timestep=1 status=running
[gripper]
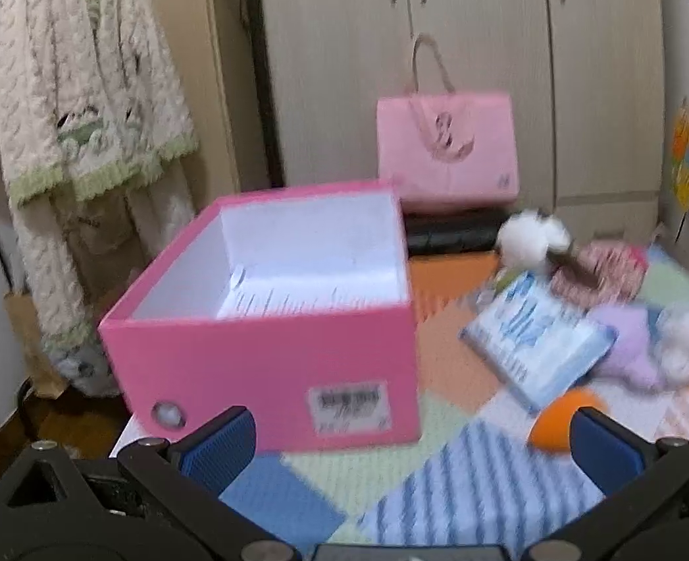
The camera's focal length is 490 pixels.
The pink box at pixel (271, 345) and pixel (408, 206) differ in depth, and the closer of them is the pink box at pixel (271, 345).
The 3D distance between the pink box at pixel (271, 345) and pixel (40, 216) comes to 0.86 m.
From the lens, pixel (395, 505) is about 0.27 m away.
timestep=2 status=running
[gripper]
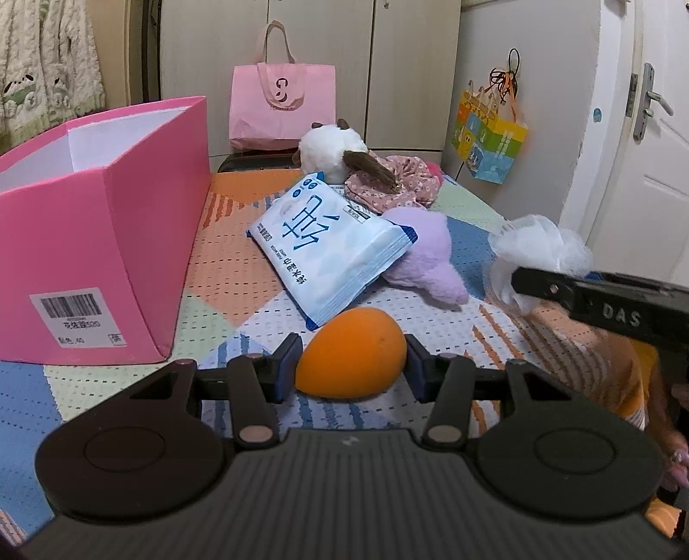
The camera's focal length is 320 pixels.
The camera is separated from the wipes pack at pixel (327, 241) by 0.21 m.
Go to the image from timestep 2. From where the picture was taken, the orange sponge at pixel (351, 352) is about 0.13 m away.
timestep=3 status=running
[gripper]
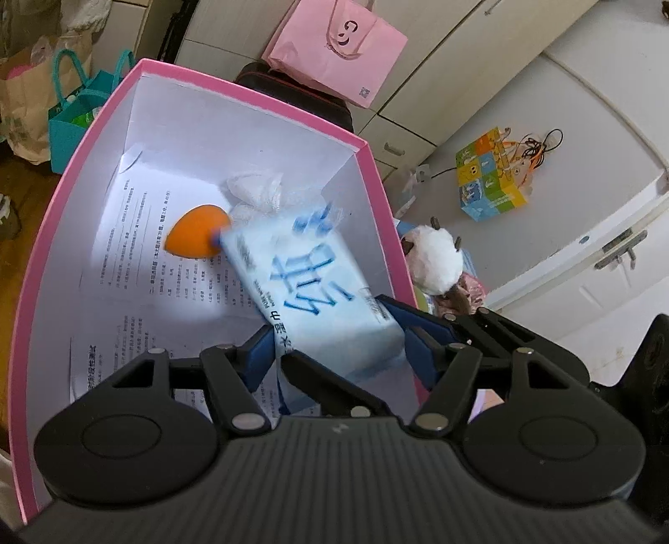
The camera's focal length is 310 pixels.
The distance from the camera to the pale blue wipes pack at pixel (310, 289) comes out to 0.16 m.
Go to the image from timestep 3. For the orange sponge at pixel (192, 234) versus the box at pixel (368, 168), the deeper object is the box.
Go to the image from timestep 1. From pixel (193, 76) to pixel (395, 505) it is 1.27 m.
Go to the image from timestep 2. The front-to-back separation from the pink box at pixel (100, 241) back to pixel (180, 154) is 0.10 m.
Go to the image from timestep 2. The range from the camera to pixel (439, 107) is 1.10 m.
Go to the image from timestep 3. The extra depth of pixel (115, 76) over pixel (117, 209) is 0.30 m.
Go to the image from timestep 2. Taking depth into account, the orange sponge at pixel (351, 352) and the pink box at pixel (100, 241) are 0.12 m apart.
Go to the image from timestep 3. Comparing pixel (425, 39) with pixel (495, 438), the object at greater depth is pixel (425, 39).
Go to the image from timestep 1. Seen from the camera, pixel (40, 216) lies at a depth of 0.88 m.
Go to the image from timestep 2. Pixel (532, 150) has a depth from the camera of 0.73 m.
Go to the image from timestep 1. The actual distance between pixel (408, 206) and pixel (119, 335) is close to 0.90 m.
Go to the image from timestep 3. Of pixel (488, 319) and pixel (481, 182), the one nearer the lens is pixel (488, 319).
